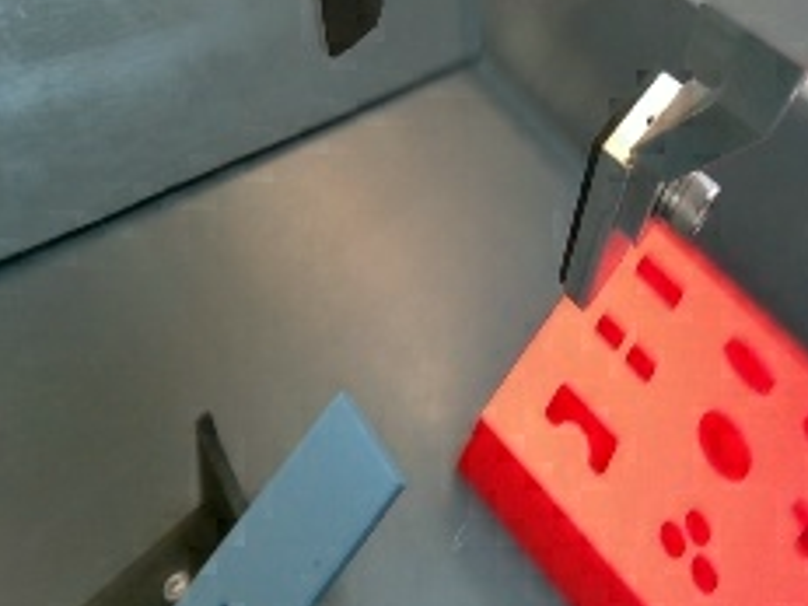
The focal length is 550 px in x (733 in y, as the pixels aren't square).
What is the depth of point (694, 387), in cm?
36.7
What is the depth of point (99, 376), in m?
0.312
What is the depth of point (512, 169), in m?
0.520
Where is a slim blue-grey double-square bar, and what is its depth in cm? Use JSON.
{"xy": [341, 481], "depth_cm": 22.0}
